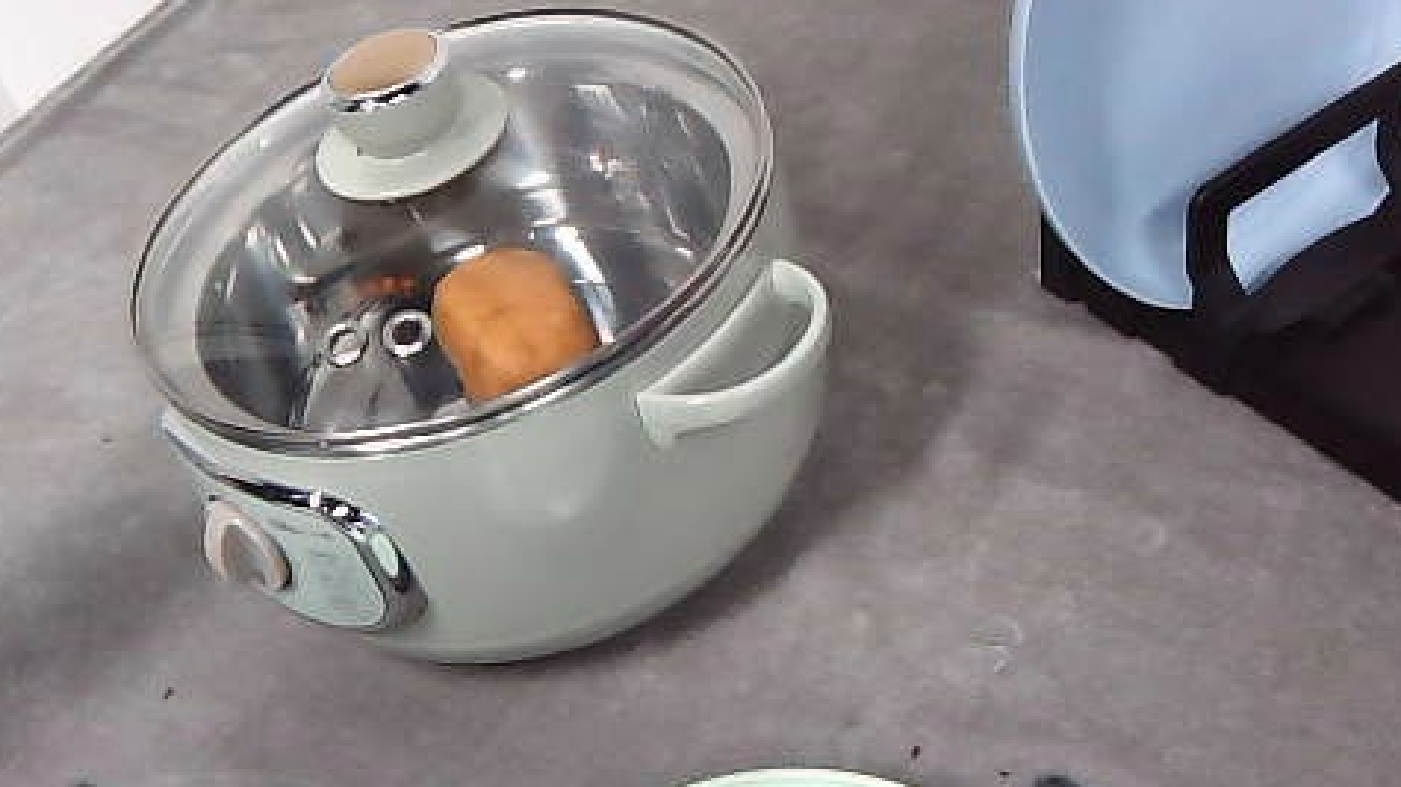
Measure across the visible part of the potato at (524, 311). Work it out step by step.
Real size ≈ 5.2 cm
Edge pixels: (447, 350), (571, 288)
Size in pixels = √((571 − 447)² + (350 − 288)²) = 139 px
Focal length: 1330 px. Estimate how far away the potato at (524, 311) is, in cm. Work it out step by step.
Depth = focal length × real size / size in pixels = 1330 × 5.2 / 139 = 49.8 cm
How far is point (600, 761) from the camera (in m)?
0.47
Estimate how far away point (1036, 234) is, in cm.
59.1
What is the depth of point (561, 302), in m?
0.49
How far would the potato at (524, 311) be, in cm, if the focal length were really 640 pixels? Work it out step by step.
Depth = focal length × real size / size in pixels = 640 × 5.2 / 139 = 23.9 cm
